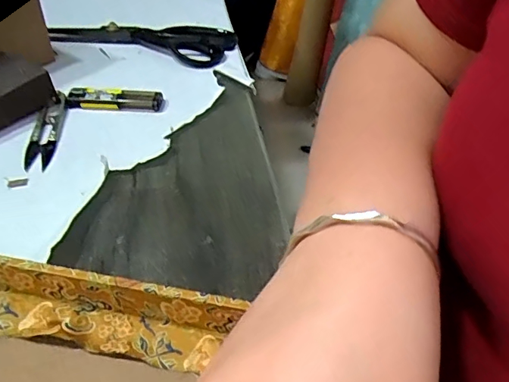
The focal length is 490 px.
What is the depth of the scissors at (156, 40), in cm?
51.4
